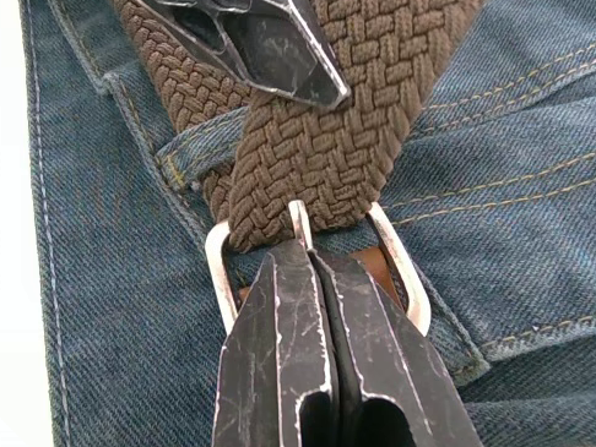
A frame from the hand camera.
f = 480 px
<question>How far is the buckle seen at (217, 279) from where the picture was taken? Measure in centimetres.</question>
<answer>Somewhere near 10.6 cm.</answer>
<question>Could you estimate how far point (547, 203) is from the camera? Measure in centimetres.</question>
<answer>The camera is 11.6 cm from point (547, 203).</answer>
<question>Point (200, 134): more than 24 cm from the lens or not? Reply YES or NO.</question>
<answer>NO.</answer>
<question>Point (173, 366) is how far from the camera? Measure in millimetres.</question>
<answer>Point (173, 366) sits about 104 mm away.</answer>
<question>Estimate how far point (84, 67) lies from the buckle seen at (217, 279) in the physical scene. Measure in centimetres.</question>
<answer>9.1 cm</answer>
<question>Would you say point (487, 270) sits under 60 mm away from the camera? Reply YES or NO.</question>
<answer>NO.</answer>
